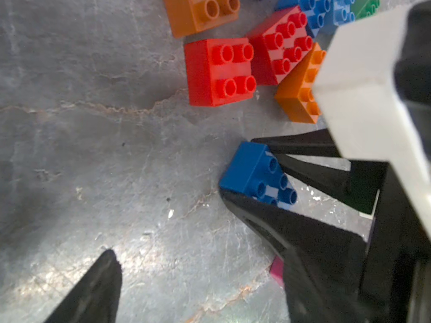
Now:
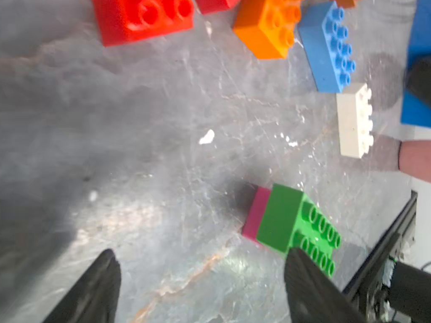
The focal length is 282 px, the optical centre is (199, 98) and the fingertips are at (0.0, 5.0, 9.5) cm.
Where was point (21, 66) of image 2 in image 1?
[143, 114]
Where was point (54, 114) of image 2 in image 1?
[155, 149]
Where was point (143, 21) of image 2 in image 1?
[225, 93]
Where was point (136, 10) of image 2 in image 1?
[222, 86]
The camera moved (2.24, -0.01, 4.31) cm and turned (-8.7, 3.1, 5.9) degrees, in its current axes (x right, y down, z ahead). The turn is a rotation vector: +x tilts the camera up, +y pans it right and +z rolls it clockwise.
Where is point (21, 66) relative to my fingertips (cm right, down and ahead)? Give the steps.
In image 1: (143, 114)
Lens distortion: small
Corrected for the turn = (143, 114) rotated by (8.7, -3.1, -5.9) degrees = (127, 78)
Parallax in x = 127 - 21 = 106 px
Pixels from centre = 127 - 199 = -72 px
Depth = (focal length * move right - pixels from centre * move ahead) / parallax = (282 * 2.24 - (-72) * 4.31) / 106 = (631.68 - (-310.32)) / 106 = 942 / 106 = 8.9 cm
Right of the camera = (x - centre x) * depth / focal length = (21 - 199) * 8.9 / 282 = -5.6 cm
Down from the camera = (y - centre y) * depth / focal length = (66 - 98) * 8.9 / 282 = -1.0 cm
Offset = (right, down, depth) - fingertips = (-5.6, -1.0, 8.9) - (0.0, 5.0, 9.5) = (-5.6, -6.0, -0.6) cm
Is that point where the fingertips would close? no
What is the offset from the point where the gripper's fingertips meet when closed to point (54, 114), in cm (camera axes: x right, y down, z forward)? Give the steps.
In image 1: (155, 149)
Lens distortion: small
Corrected for the turn = (155, 149) rotated by (8.7, -3.1, -5.9) degrees = (143, 111)
Parallax in x = 143 - 54 = 89 px
Pixels from centre = 143 - 199 = -56 px
Depth = (focal length * move right - pixels from centre * move ahead) / parallax = (282 * 2.24 - (-56) * 4.31) / 89 = (631.68 - (-241.36)) / 89 = 873.04 / 89 = 9.8 cm
Right of the camera = (x - centre x) * depth / focal length = (54 - 199) * 9.8 / 282 = -5.0 cm
Down from the camera = (y - centre y) * depth / focal length = (114 - 98) * 9.8 / 282 = 0.6 cm
Offset = (right, down, depth) - fingertips = (-5.0, 0.6, 9.8) - (0.0, 5.0, 9.5) = (-5.0, -4.4, 0.3) cm
Is that point where the fingertips would close? no
